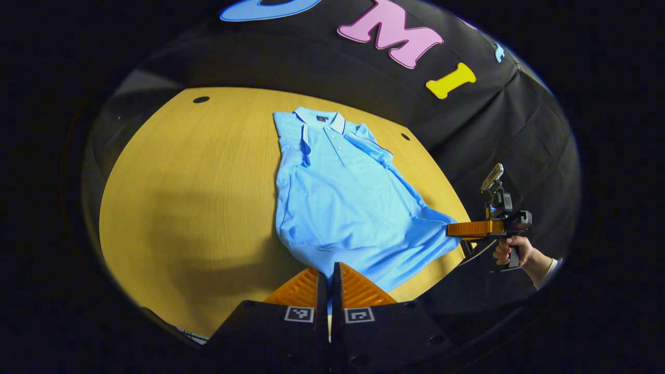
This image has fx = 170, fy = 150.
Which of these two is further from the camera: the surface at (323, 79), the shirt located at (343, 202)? The surface at (323, 79) is more distant.
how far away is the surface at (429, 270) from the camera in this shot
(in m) Maybe 0.277 m.
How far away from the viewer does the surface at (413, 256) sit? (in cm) The surface at (413, 256) sits about 22.1 cm away.
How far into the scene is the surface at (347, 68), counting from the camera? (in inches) The camera is 17.1 in from the surface at (347, 68).
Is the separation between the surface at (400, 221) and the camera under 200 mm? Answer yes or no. No.
